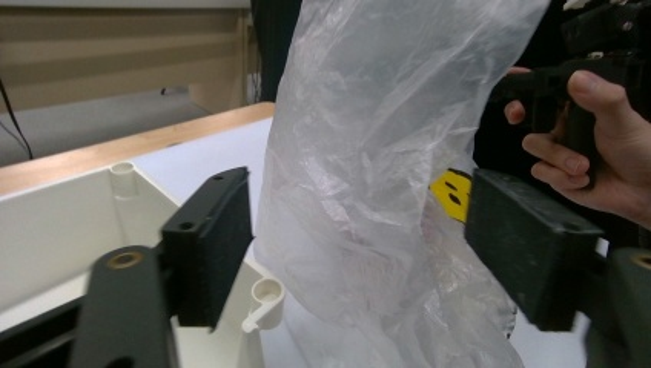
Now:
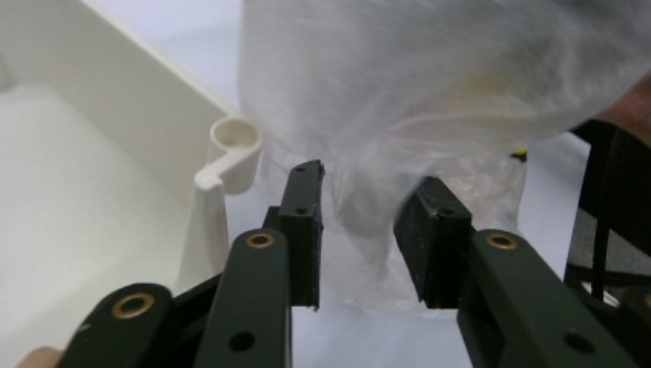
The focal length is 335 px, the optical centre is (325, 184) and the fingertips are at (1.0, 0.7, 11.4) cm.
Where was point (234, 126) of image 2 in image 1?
[267, 284]
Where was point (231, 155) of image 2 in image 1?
[264, 306]
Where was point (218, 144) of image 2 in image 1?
[257, 299]
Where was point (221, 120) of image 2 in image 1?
[259, 281]
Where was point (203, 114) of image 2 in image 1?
[248, 275]
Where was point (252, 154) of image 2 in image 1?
[278, 302]
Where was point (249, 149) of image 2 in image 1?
[276, 300]
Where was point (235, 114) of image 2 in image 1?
[268, 275]
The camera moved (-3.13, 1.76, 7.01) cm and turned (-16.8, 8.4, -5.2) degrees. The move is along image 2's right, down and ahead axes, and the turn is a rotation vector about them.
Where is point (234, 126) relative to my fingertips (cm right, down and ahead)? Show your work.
Same point in image 1: (267, 284)
Lens distortion: small
With the camera's turn undone = (267, 284) rotated by (16.8, -8.4, 5.2) degrees = (213, 177)
Parallax in y = 177 - 126 = 51 px
Pixels from centre = 177 - 184 = -7 px
Depth = (focal length * move down - pixels from centre * move ahead) / parallax = (335 * 1.76 - (-7) * 7.01) / 51 = (589.6 - (-49.07)) / 51 = 638.67 / 51 = 12.5 cm
Right of the camera = (x - centre x) * depth / focal length = (234 - 325) * 12.5 / 335 = -3.4 cm
Down from the camera = (y - centre y) * depth / focal length = (126 - 184) * 12.5 / 335 = -2.2 cm
Offset = (right, down, depth) - fingertips = (-3.4, -2.2, 12.5) - (1.0, 0.7, 11.4) = (-4.4, -2.9, 1.1) cm
Between the fingers? no
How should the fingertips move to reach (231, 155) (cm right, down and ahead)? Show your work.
Same point in image 1: (264, 306)
Lens distortion: small
With the camera's turn undone = (264, 306) rotated by (16.8, -8.4, 5.2) degrees = (210, 197)
Parallax in y = 197 - 155 = 42 px
Pixels from centre = 197 - 184 = 13 px
Depth = (focal length * move down - pixels from centre * move ahead) / parallax = (335 * 1.76 - 13 * 7.01) / 42 = (589.6 - 91.13) / 42 = 498.47 / 42 = 11.9 cm
Right of the camera = (x - centre x) * depth / focal length = (231 - 325) * 11.9 / 335 = -3.3 cm
Down from the camera = (y - centre y) * depth / focal length = (155 - 184) * 11.9 / 335 = -1.0 cm
Offset = (right, down, depth) - fingertips = (-3.3, -1.0, 11.9) - (1.0, 0.7, 11.4) = (-4.3, -1.7, 0.5) cm
Between the fingers? maybe
